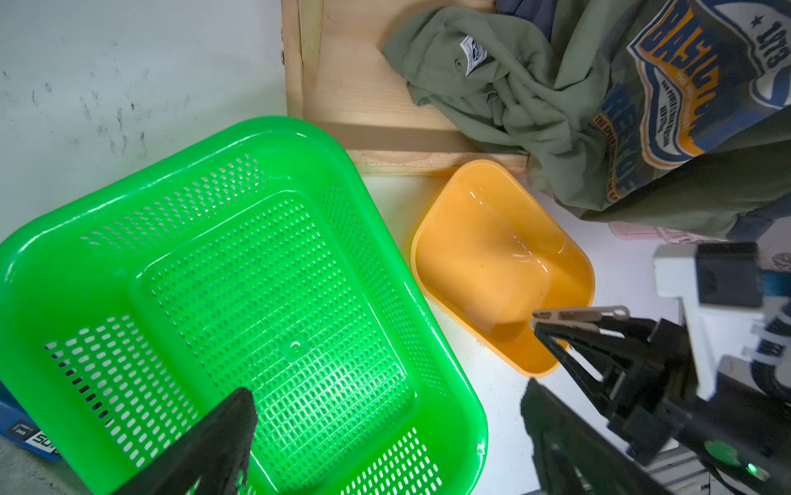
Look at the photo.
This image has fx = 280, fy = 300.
forward distance from the gripper tips along the gripper's axis to the yellow tray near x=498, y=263: 27 centimeters
jaw tips to the green basket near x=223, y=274 forward along the gripper's axis: 18 centimeters
the green basket lateral side vs the fingertips: left
the yellow tray lateral side vs the fingertips: right
